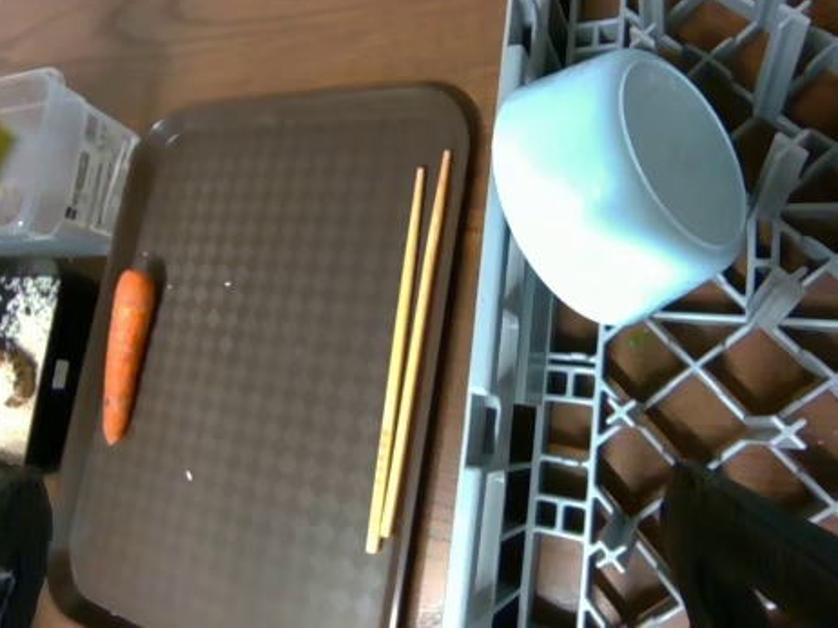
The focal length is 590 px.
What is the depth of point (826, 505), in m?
0.248
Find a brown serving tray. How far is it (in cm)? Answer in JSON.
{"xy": [213, 512], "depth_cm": 40.8}
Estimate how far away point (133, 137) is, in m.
0.508
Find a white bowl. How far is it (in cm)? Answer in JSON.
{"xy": [615, 164], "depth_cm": 20.9}
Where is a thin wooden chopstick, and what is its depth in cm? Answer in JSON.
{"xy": [418, 186], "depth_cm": 38.2}
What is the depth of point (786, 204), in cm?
28.0
